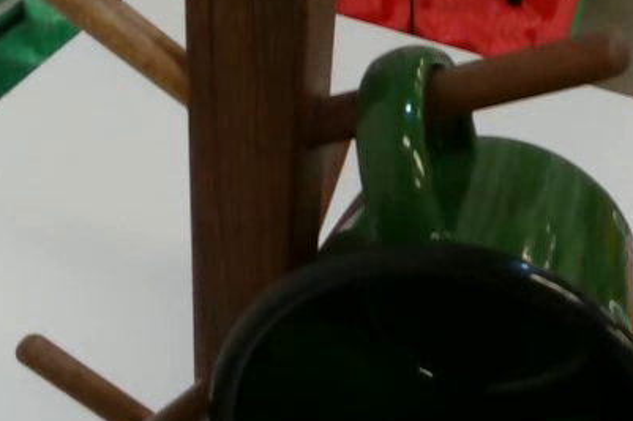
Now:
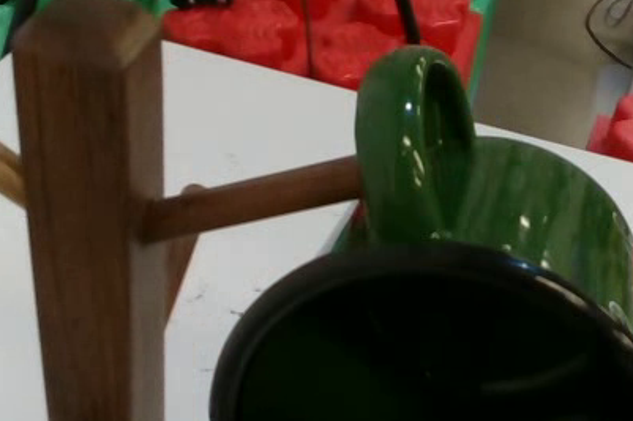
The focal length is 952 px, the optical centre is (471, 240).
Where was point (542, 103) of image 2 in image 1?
[631, 78]
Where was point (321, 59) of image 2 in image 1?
[421, 19]
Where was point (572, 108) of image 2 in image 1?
out of view
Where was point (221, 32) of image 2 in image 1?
out of view
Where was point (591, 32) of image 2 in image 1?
out of view
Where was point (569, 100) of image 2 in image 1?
out of view
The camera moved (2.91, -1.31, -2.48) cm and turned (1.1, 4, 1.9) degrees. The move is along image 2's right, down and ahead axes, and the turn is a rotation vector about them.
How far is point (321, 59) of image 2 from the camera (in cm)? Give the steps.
In image 1: (421, 19)
Lens distortion: small
Corrected for the turn = (421, 19) rotated by (-1.1, -4, -1.9) degrees = (347, 40)
Disparity in x = 347 − 321 = 26 px
Pixels from centre = 347 − 471 = -124 px
Depth = (focal length × move right − pixels from centre × move ahead) ÷ disparity = (952 × 2.91 − (-124) × (-2.48)) ÷ 26 = (2770.32 − 307.52) ÷ 26 = 2462.8 ÷ 26 = 94.7 cm
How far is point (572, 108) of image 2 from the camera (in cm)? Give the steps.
In image 1: out of view, so can't triangulate
Depth by eye ≈ 200.3 cm
